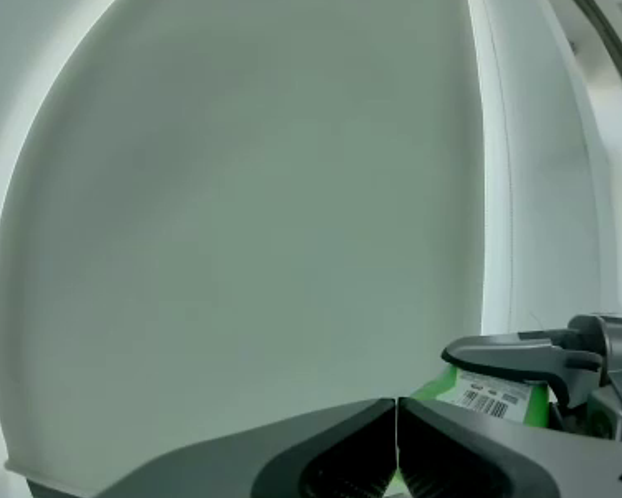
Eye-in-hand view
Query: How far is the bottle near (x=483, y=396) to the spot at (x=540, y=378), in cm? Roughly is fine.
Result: 4 cm
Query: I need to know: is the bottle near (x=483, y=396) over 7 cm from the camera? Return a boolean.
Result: True
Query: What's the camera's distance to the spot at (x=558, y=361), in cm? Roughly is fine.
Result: 9 cm
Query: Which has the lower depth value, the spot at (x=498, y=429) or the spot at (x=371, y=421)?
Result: The spot at (x=498, y=429)
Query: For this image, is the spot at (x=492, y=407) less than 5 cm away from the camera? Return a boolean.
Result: False
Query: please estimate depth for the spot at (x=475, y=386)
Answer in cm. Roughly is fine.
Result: 12 cm
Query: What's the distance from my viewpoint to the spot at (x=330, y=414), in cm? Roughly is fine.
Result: 8 cm
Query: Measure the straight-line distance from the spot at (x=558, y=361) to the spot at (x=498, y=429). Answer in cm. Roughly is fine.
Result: 10 cm
